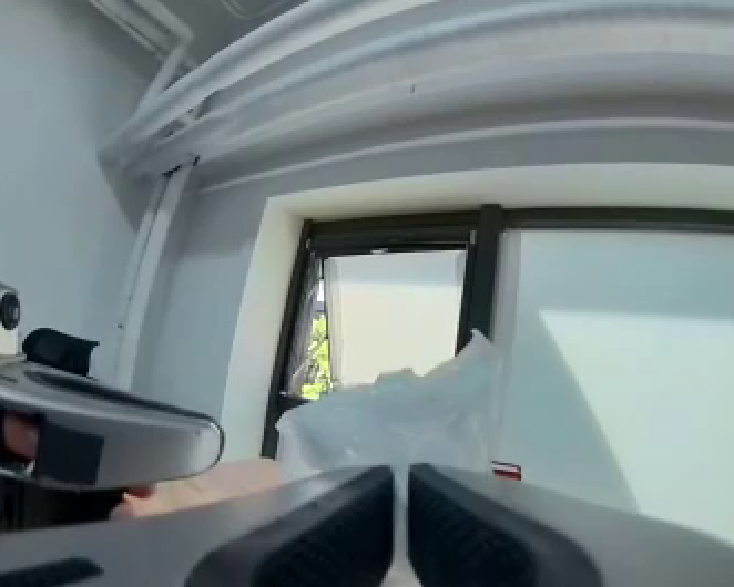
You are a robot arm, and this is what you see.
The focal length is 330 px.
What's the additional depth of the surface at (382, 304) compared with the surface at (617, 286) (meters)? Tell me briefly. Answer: Around 0.621 meters, I think.
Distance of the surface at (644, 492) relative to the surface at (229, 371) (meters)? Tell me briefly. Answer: Straight line: 1.571 meters.
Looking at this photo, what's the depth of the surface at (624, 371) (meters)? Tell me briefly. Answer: It's 0.884 meters away.
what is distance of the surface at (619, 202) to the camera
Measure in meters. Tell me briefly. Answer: Depth: 0.923 meters.
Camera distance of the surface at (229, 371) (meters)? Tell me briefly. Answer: 1.319 meters.
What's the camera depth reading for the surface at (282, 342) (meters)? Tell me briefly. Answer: The camera is 1.538 meters from the surface at (282, 342).
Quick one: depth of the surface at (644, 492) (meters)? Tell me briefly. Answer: 0.755 meters from the camera.
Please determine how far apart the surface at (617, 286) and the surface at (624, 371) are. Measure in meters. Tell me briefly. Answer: roughly 0.284 meters
